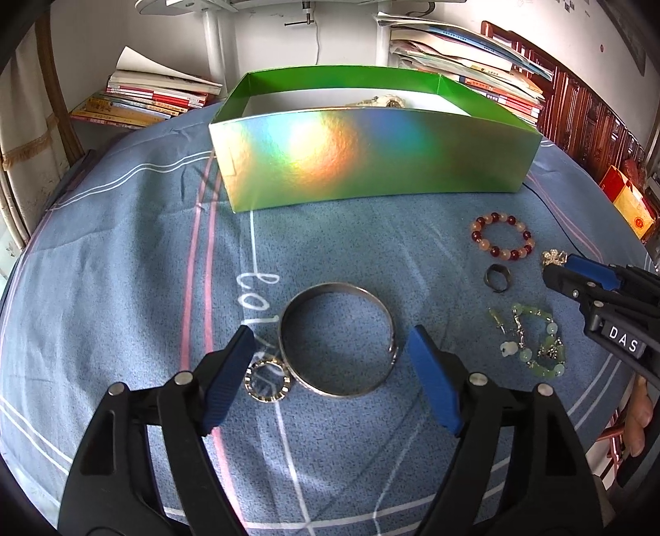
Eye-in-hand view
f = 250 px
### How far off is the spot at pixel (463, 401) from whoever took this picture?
Depth: 6.4 cm.

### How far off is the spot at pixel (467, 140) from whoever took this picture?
Depth: 15.4 cm.

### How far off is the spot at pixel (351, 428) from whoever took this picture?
Depth: 9.6 cm.

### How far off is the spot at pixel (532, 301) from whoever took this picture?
Depth: 13.3 cm.

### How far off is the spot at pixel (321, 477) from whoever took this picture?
Depth: 8.1 cm.

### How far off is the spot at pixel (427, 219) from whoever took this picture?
Depth: 17.8 cm.

